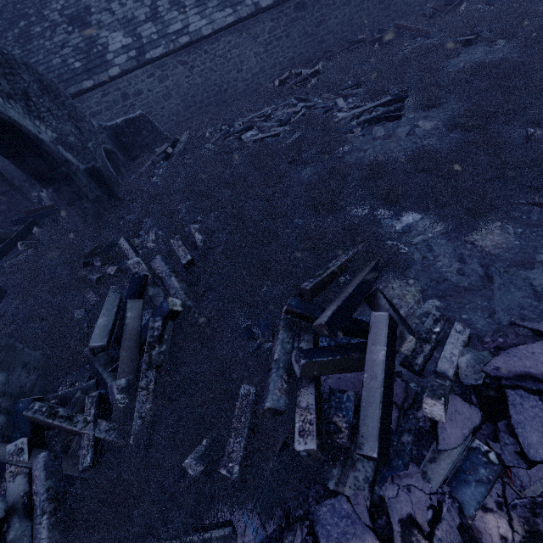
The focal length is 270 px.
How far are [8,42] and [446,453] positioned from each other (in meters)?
18.1

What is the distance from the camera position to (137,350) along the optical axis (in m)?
3.47

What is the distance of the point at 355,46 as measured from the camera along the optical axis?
12.1 meters

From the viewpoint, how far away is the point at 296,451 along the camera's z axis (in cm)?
225

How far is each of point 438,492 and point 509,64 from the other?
8.77m

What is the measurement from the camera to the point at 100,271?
18.1ft

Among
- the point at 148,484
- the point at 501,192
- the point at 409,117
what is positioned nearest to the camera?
the point at 148,484

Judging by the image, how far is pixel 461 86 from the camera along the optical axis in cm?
621

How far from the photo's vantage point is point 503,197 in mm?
3816

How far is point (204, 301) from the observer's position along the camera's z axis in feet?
12.5

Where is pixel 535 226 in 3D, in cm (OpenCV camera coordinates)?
(326, -55, 335)

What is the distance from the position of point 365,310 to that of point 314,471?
5.89ft

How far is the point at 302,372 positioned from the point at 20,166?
7567mm

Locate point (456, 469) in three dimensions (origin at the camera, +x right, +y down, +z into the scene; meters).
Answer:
(1.41, 1.51, 2.06)

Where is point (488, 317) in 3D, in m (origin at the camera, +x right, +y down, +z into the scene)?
(2.21, 0.47, 2.76)

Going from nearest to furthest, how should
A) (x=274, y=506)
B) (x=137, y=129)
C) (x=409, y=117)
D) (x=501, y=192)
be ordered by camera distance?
1. (x=274, y=506)
2. (x=501, y=192)
3. (x=409, y=117)
4. (x=137, y=129)

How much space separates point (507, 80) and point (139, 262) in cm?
785

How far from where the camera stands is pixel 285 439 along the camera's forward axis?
2365mm

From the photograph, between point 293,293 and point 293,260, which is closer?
point 293,293

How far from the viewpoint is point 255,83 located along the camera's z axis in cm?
1269

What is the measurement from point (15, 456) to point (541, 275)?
585 centimetres

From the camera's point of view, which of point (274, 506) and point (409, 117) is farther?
point (409, 117)

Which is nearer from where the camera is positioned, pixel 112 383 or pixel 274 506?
pixel 274 506
